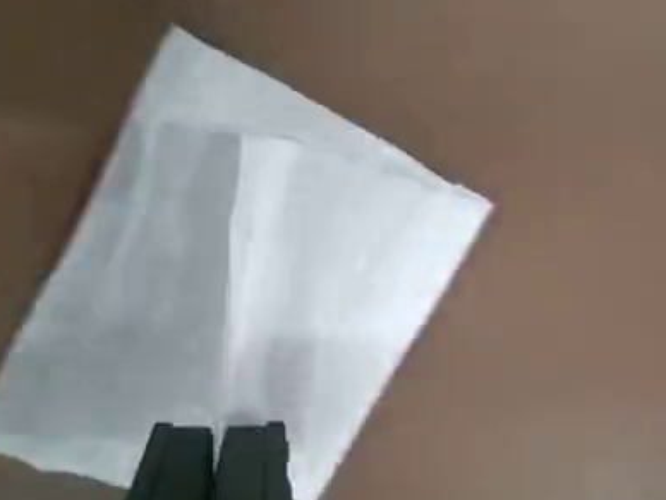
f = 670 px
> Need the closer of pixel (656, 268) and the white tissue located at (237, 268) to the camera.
white tissue located at (237, 268)
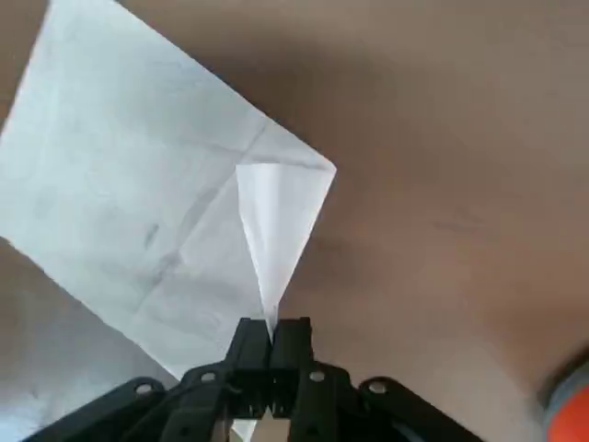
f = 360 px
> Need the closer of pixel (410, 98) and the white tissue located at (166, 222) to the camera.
pixel (410, 98)
